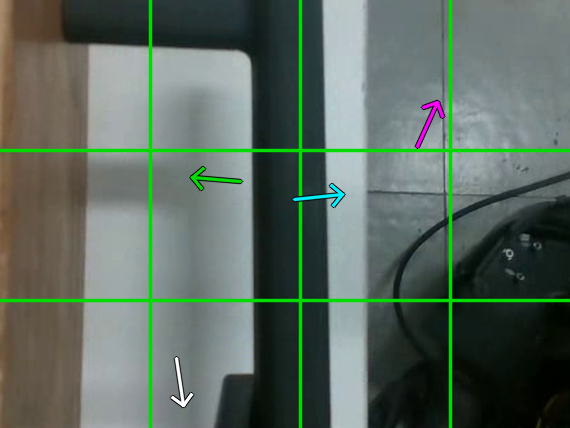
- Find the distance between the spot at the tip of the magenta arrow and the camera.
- 90.4 cm
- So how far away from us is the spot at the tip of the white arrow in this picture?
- 25.1 cm
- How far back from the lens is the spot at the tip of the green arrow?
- 26.2 cm
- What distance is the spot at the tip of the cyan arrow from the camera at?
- 25.5 cm
